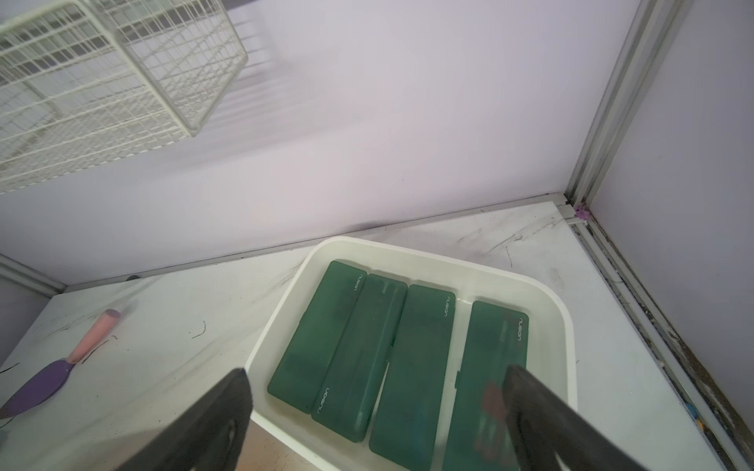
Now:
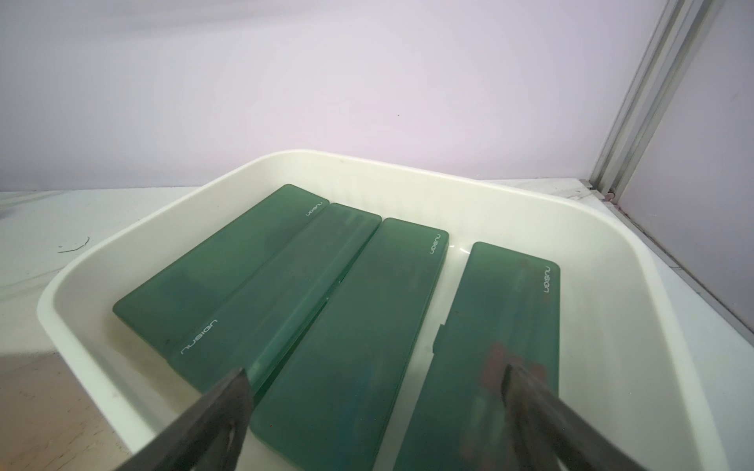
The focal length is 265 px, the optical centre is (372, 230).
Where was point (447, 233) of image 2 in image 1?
[453, 294]
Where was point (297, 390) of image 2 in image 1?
[387, 425]
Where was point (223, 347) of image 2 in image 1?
[339, 405]
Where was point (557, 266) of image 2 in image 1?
[527, 316]
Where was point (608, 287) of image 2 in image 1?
[553, 339]
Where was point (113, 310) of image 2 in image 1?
[268, 391]
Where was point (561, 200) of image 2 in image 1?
[526, 278]
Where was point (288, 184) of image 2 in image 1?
[333, 261]
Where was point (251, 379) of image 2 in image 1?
[360, 422]
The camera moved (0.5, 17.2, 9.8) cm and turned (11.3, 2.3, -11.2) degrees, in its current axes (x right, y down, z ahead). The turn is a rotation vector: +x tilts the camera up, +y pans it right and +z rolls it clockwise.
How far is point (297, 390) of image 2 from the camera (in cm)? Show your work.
Match in image 1: (387, 425)
Lens distortion: small, but non-square pixels can throw off triangulation
Depth ≈ 15.6 cm
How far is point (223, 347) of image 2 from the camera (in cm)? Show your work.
Match in image 1: (339, 405)
Lens distortion: small, but non-square pixels can throw off triangulation
Depth ≈ 17.9 cm
